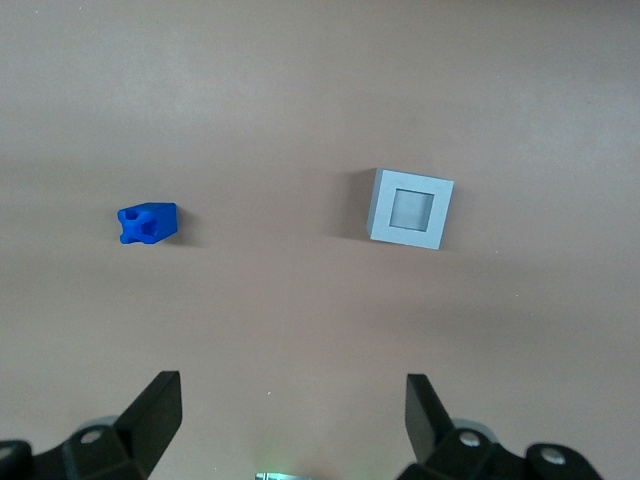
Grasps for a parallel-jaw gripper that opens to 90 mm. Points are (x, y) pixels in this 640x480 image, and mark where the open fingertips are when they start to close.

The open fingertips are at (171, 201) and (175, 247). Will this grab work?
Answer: No

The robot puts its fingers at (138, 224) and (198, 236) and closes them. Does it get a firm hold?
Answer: No

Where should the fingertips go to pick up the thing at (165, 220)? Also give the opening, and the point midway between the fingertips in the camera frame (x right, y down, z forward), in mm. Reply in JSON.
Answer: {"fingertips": [[137, 252], [141, 193]], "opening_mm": 84, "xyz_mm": [-253, -24, 525]}

